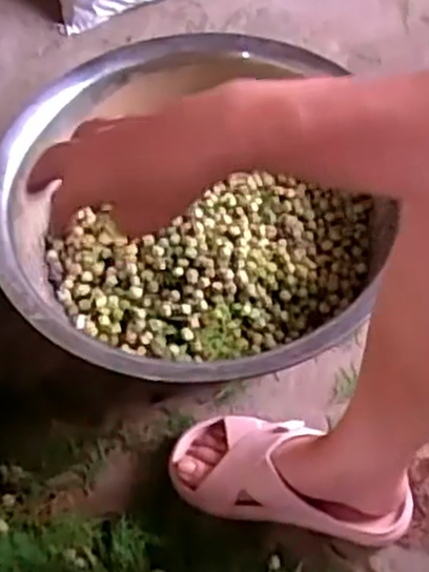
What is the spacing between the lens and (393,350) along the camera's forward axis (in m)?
0.554

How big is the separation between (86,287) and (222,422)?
207mm

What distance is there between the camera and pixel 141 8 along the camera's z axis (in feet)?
3.773

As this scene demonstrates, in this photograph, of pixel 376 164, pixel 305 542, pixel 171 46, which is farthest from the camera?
pixel 171 46

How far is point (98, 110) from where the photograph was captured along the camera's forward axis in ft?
3.022

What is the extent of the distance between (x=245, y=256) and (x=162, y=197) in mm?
441

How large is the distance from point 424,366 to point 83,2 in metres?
0.815

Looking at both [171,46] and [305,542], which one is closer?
[305,542]

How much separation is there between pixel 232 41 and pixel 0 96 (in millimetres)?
356

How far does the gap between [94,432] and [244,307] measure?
8.02 inches

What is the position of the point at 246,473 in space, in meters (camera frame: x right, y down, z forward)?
(0.032, 0.175, 0.756)

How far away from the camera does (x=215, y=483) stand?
0.769m

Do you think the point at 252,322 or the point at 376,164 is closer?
the point at 376,164

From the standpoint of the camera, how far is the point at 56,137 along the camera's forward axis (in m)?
0.885

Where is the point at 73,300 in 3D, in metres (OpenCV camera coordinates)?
(-0.150, 0.013, 0.861)

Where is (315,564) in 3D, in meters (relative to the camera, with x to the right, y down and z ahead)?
(0.100, 0.266, 0.774)

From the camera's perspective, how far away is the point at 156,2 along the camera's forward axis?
3.817ft

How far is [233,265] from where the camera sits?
0.835m

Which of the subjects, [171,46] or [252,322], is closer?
[252,322]

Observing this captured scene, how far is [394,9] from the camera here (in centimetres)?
113.2

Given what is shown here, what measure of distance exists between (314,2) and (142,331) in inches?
24.04

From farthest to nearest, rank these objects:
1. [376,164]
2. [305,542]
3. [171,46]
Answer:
[171,46] > [305,542] > [376,164]

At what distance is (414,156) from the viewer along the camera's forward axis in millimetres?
367
